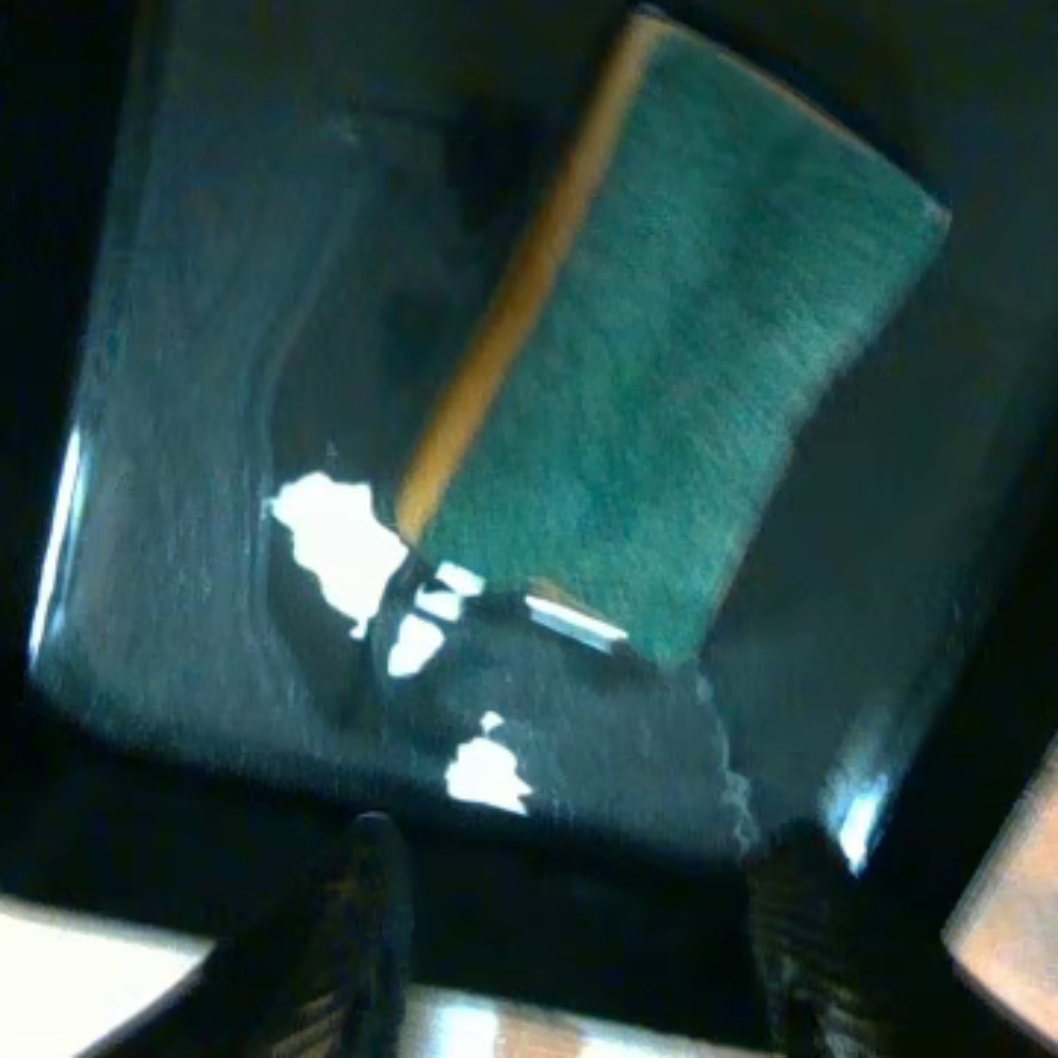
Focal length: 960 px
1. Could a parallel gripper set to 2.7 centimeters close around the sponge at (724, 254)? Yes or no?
No.
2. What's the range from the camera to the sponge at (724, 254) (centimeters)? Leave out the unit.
14.4
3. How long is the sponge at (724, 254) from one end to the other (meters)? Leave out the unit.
0.086
